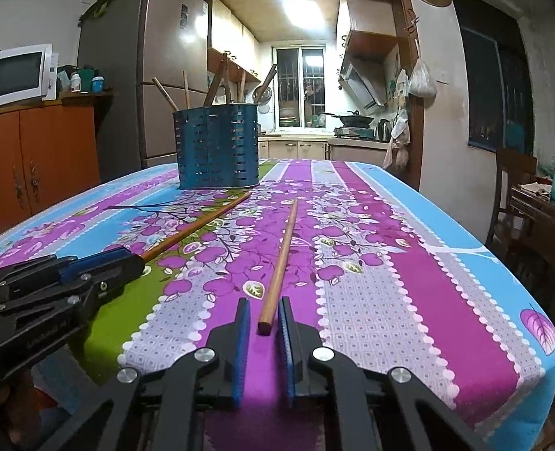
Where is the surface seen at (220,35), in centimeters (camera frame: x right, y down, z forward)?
(-50.0, -181.8, 184.7)

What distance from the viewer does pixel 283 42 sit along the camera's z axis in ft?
10.078

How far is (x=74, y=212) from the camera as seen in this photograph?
34.1 cm

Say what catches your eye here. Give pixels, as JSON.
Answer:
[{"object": "microwave", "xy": [12, 78]}]

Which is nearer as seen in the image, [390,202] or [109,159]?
[390,202]

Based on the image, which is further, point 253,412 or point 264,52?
point 264,52

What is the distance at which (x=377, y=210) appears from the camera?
301 millimetres

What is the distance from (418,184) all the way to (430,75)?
71.5 centimetres

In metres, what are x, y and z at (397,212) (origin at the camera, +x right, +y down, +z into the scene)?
(0.153, -0.019, 0.298)

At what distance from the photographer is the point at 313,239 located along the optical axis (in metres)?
0.222

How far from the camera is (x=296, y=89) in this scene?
3.399 meters

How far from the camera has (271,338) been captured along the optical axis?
114mm

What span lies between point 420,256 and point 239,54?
296.2 centimetres

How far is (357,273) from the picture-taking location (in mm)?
169

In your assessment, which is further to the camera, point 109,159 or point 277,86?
point 277,86

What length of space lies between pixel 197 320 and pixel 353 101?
3.673 m

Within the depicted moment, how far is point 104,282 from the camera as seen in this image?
126mm

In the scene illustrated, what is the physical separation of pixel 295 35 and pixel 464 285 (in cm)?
380.4
